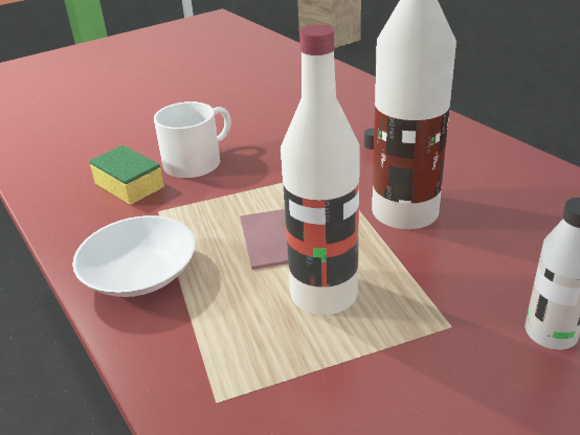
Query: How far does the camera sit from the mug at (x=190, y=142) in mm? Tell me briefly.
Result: Close to 877 mm.
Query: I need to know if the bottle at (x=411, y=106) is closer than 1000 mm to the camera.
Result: Yep
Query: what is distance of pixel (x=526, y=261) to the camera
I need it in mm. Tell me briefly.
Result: Pixel (x=526, y=261) sits about 720 mm away.
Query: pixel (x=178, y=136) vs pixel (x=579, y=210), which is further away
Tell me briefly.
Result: Pixel (x=178, y=136) is further away.
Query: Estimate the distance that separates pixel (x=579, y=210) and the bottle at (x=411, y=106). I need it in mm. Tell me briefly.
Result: ~221 mm
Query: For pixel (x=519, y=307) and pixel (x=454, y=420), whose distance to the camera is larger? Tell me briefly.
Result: Pixel (x=519, y=307) is further.
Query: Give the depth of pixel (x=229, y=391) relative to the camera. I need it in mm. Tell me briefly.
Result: Pixel (x=229, y=391) sits about 591 mm away.
